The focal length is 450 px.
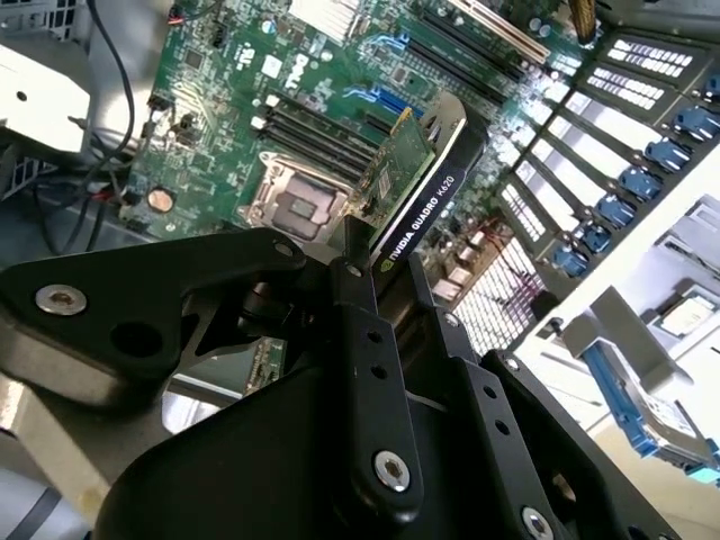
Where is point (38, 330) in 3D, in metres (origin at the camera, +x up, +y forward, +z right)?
(-0.008, 0.060, -0.043)

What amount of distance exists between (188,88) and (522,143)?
270 mm

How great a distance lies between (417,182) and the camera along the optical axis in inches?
5.12

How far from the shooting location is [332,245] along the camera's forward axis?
0.463 feet

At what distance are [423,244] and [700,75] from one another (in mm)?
232

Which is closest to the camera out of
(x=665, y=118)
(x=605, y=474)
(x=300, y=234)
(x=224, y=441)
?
(x=224, y=441)

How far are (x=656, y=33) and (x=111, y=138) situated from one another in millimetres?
409

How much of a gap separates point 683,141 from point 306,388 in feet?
0.89

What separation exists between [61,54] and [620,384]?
52.9 centimetres

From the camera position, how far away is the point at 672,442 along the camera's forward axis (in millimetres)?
390

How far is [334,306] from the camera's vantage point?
99 mm

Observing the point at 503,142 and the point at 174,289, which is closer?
the point at 174,289

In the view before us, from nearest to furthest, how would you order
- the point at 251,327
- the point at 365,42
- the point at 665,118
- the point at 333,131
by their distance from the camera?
the point at 251,327
the point at 665,118
the point at 365,42
the point at 333,131

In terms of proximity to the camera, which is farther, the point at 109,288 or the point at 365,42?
the point at 365,42

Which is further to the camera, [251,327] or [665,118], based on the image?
[665,118]

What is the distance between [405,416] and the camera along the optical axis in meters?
0.07

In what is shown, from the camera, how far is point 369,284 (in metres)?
0.11

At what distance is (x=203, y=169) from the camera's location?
374 millimetres

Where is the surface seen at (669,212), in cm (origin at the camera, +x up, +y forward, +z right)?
(3.1, 23.7, 16.7)

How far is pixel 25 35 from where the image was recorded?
10.64 inches

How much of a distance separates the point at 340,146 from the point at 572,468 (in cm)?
31.5

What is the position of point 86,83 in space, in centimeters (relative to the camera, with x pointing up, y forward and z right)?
(11.3, 26.7, -16.6)

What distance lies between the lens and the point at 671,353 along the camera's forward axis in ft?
1.77
